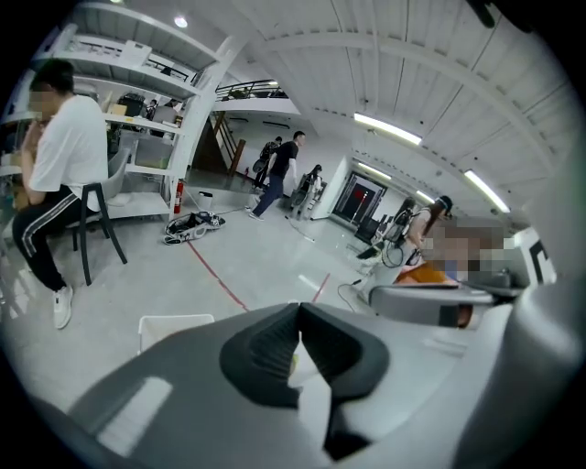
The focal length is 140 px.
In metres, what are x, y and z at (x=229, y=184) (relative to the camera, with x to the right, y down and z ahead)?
(-1.563, -1.118, 2.863)

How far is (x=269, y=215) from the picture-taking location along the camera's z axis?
3015mm

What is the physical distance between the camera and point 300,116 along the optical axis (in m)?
3.057

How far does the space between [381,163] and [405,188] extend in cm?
135.1

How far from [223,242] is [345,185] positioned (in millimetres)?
6060

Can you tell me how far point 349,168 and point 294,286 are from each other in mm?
5298

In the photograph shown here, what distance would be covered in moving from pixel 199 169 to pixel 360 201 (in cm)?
632.2

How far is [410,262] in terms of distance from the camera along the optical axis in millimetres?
2738

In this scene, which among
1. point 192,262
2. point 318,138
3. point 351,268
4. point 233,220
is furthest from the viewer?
point 318,138

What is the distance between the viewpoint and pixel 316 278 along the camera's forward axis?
5.296 ft

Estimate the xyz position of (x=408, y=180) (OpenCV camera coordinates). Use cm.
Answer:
(365.9, -174.2, 367.9)

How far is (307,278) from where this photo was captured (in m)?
1.556

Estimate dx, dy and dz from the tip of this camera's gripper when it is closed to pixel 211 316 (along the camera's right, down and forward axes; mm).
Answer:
(-428, 349, 434)

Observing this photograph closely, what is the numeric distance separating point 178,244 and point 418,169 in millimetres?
5181

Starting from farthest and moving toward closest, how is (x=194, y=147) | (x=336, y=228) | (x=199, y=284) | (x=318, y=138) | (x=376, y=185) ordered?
(x=376, y=185), (x=336, y=228), (x=318, y=138), (x=194, y=147), (x=199, y=284)

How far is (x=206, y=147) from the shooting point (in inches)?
138.59

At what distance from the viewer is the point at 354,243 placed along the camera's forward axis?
4187 mm

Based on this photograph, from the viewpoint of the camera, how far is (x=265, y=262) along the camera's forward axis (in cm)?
148.4

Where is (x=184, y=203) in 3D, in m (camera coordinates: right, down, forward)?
(-1.708, -0.449, 1.714)

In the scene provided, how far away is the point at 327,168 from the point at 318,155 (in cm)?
52.4

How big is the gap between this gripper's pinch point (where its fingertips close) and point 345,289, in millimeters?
1788

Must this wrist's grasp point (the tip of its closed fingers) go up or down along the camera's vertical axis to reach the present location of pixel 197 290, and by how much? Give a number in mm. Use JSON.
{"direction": "down", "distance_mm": 355}

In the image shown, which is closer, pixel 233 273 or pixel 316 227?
pixel 233 273

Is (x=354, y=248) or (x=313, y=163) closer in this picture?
(x=354, y=248)

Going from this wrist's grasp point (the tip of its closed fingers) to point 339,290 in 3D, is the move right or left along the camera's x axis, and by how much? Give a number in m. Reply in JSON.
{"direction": "right", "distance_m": 0.495}

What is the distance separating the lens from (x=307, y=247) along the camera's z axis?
2.335 m

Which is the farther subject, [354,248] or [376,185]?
[376,185]
